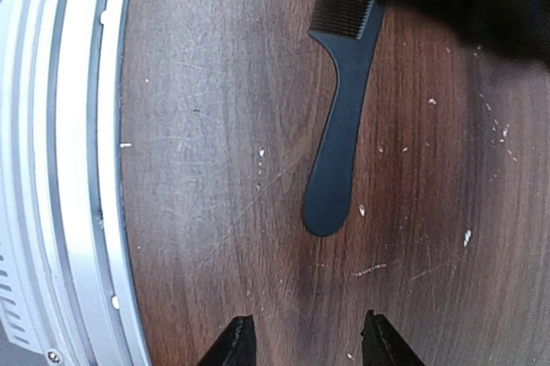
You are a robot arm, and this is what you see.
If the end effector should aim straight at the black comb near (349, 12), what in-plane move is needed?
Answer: 1.9 cm to the right / 9.6 cm up.
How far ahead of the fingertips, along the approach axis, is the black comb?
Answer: 9.5 cm.
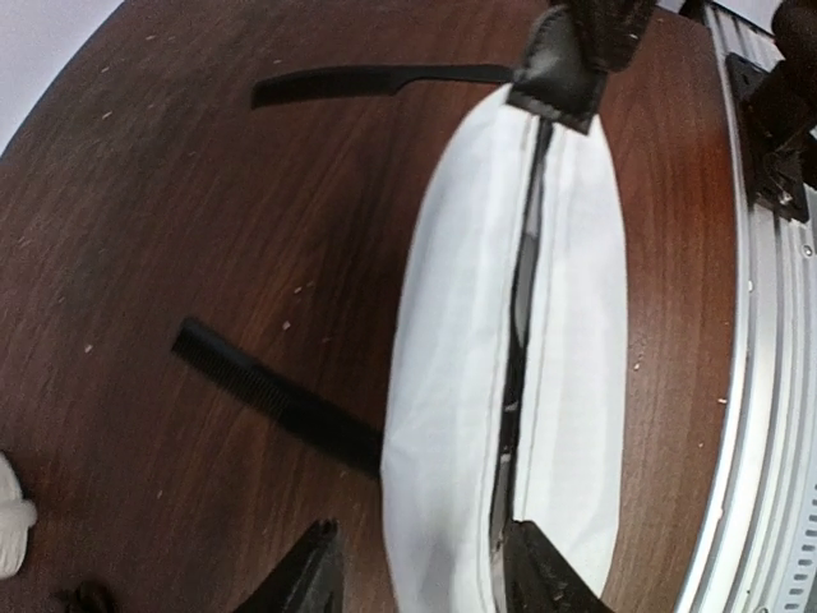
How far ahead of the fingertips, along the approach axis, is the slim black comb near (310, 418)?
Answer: 11.8 cm.
